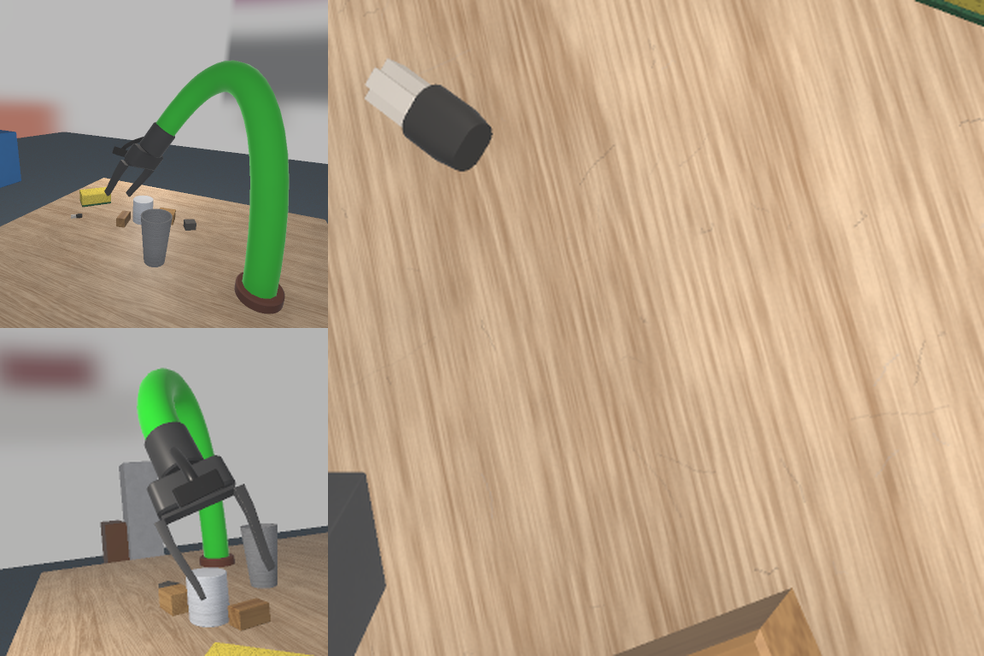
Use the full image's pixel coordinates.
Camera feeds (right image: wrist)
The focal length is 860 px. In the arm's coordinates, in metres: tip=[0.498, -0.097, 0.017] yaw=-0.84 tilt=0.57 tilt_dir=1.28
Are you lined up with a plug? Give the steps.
Plug: at (430, 115)
Going straight down, the gripper lands at: (813, 457)
Error right in the picture ≈ -0.088 m
Error up in the picture ≈ 0.075 m
Picture right, in the arm's axes = (cos(yaw), sin(yaw)) = (cos(-0.84), sin(-0.84)) = (0.667, -0.745)
Picture up, in the arm's axes = (-sin(yaw), cos(yaw)) = (0.745, 0.667)
Move = error right * picture right + error up * picture up = -0.088 * (0.667, -0.745) + 0.075 * (0.745, 0.667) = (-0.003, 0.116) m
Goal = tip + move = (0.498, -0.097) + (-0.003, 0.116) = (0.495, 0.019) m
Distance to move = sqrt((-0.003)^2 + 0.116^2) = 0.116 m
Lined up (within 0.02 m)? 0.116 >= 0.02, so no
